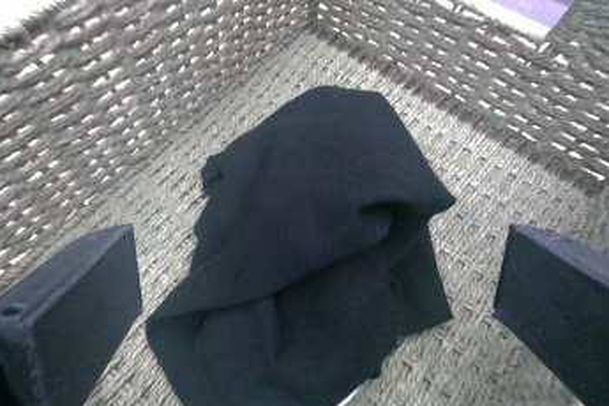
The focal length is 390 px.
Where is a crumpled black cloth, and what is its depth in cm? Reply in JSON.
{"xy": [316, 256], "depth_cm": 15.5}
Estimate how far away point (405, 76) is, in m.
0.30
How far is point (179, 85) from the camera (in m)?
0.24
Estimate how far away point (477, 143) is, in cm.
27.3
